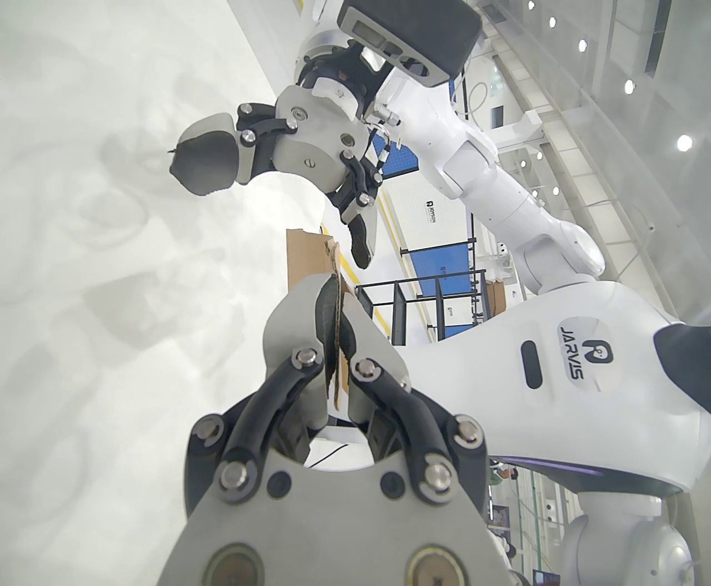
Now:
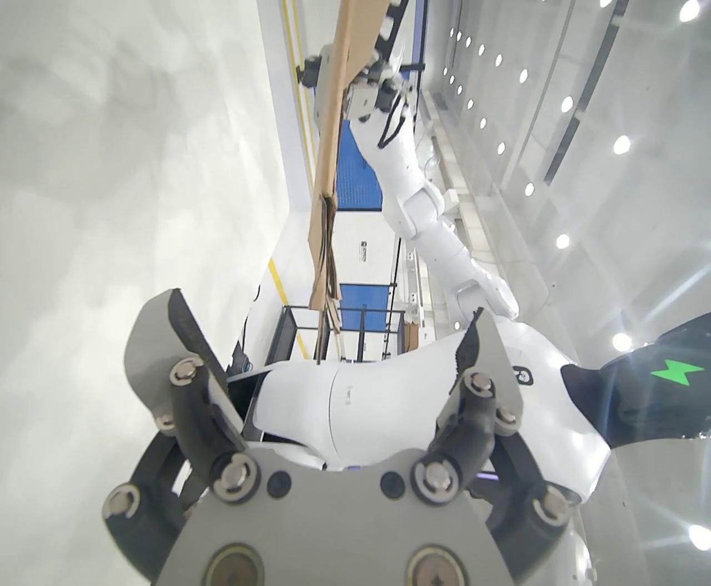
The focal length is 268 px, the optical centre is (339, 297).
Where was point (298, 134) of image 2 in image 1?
hidden
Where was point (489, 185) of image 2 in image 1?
[576, 93]
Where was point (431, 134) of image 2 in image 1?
[492, 53]
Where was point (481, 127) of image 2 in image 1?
[551, 27]
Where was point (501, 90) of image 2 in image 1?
out of view
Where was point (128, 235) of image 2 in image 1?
[164, 287]
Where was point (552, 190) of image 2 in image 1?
[659, 81]
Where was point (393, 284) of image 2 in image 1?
[472, 239]
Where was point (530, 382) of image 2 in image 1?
[608, 358]
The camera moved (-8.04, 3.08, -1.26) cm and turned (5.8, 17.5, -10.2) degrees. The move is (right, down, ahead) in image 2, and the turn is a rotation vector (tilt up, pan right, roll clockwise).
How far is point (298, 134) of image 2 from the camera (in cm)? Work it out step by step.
Match in image 1: hidden, so can't triangulate
Depth: about 261.7 cm
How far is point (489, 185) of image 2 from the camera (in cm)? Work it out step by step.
Match in image 1: (576, 93)
Lens distortion: too large to triangulate
Depth: about 521.1 cm
